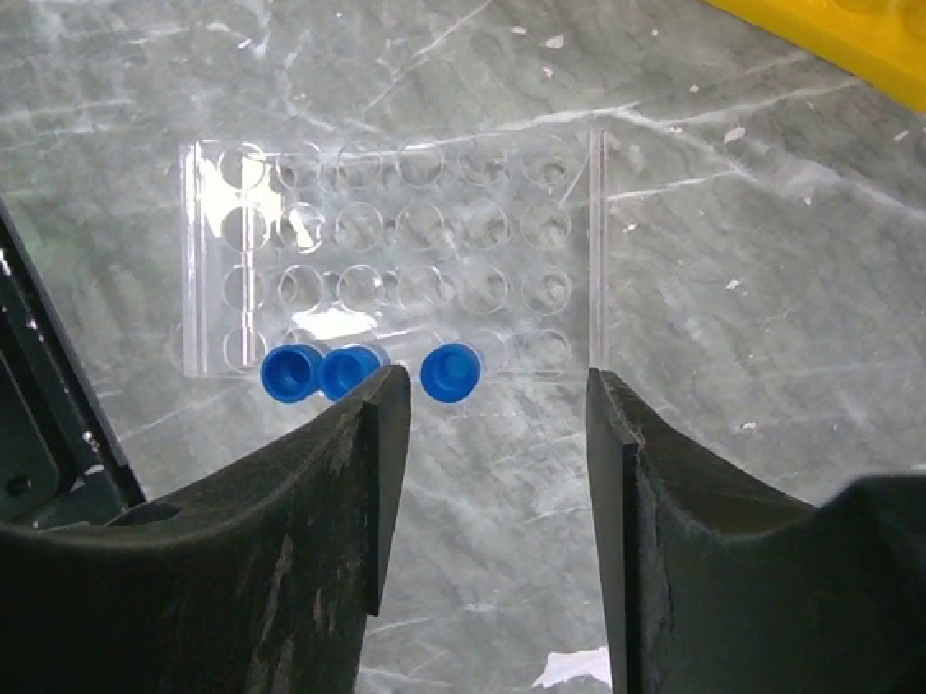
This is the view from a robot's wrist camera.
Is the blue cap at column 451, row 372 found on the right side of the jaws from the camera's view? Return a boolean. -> false
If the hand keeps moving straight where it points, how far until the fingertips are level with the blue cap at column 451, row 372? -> about 1.0 centimeters
